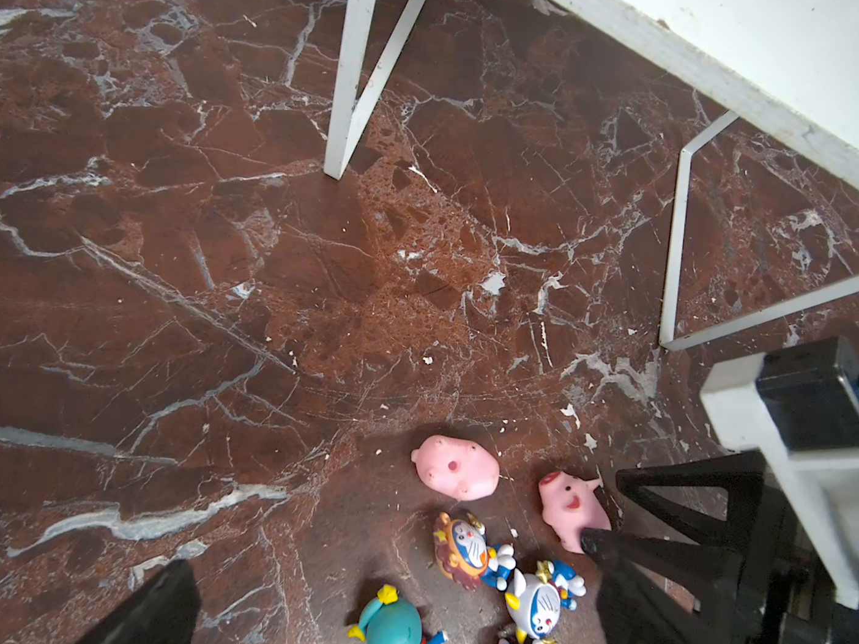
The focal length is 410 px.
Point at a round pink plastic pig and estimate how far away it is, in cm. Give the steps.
Position in the image: (454, 465)
Opposite edges: (416, 449), (496, 484)
Size in the image = sqrt((496 - 416)^2 + (484 - 449)^2) = 87 px
Physical size ≈ 4.9 cm
Depth = focal length * physical size / size in the image = 410 * 4.9 / 87 = 23.1 cm
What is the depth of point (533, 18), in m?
0.39
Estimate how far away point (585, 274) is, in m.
0.33
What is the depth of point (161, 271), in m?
0.24
